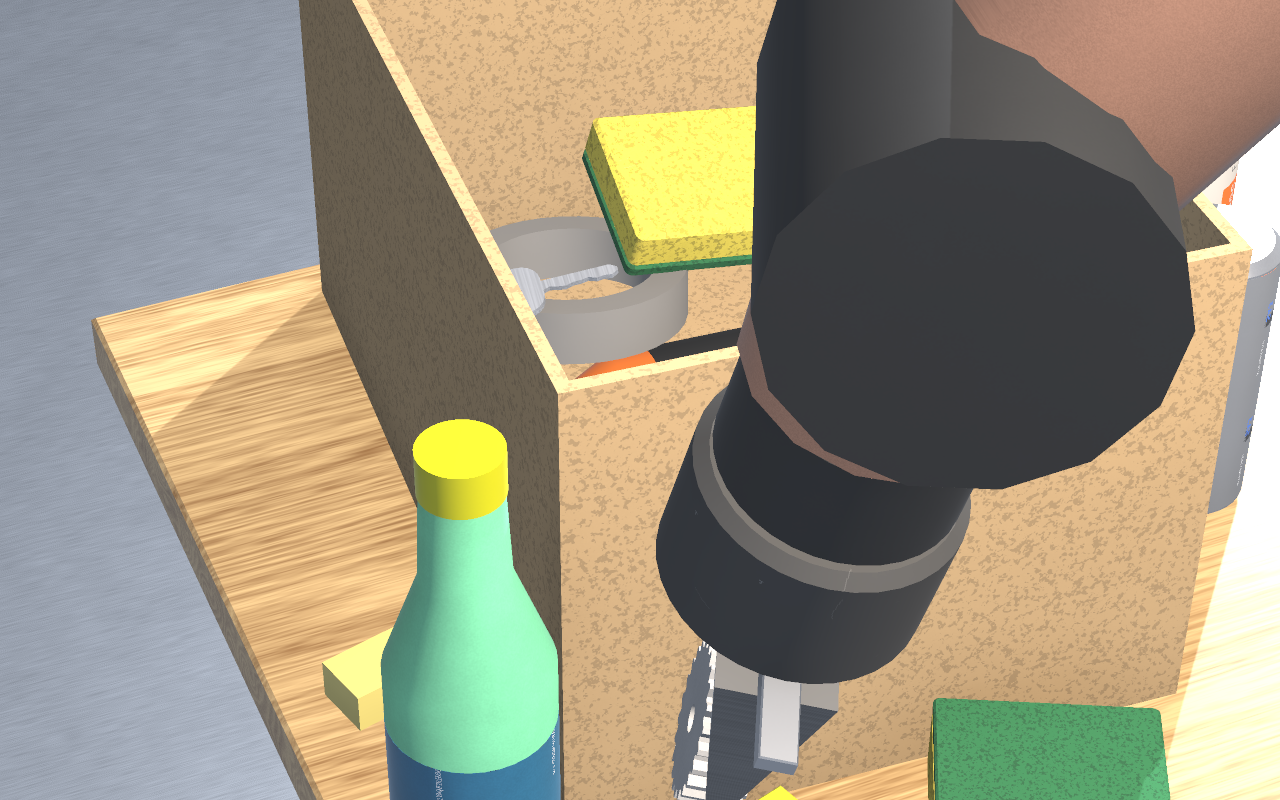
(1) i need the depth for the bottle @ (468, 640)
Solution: 3.0 feet
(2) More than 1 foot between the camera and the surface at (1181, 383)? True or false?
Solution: True
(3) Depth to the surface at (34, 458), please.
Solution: 8.4 feet
